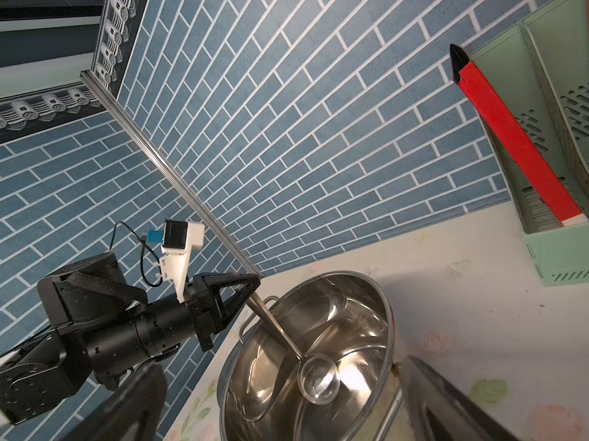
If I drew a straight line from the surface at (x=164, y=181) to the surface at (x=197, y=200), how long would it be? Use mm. Roughly 137 mm.
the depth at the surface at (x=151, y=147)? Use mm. Roughly 898 mm.
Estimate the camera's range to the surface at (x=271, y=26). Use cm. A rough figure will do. Roughly 56 cm.
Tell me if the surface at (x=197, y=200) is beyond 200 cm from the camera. Nope.
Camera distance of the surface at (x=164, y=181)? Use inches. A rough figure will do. Roughly 36 in.
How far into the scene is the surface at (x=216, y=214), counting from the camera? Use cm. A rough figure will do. Roughly 99 cm.
